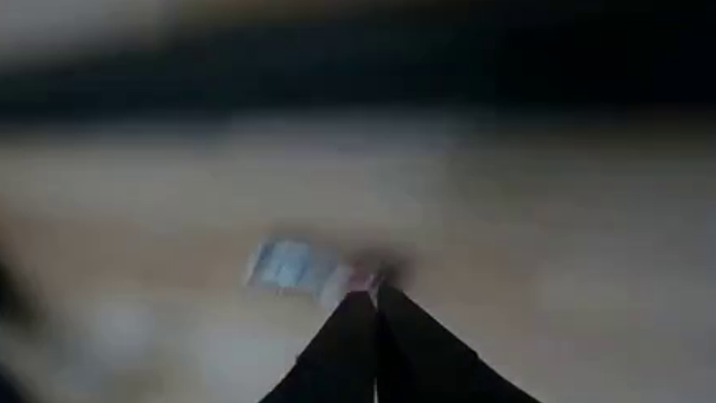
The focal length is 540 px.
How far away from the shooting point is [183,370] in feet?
0.826

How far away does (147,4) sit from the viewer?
0.127 meters

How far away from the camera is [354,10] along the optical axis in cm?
10.3

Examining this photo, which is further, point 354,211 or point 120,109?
point 120,109

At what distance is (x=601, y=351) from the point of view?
0.121m

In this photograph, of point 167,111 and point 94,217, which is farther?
point 94,217

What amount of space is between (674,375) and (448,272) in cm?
5.0

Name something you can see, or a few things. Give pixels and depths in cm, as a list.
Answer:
- small pale battery (285, 267): 16.0 cm

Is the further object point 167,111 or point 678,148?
point 167,111

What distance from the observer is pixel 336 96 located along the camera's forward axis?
0.379 feet

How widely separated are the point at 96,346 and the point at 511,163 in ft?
0.914

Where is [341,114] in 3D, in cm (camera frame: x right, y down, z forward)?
(-0.4, -1.9, 11.8)

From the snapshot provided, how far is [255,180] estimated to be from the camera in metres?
0.145

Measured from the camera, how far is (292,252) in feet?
0.508

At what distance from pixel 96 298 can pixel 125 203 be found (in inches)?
3.71

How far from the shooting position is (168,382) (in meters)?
0.270

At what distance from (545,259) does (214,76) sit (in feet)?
0.282

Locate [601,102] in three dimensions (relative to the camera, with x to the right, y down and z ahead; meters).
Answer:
(0.040, -0.016, 0.092)
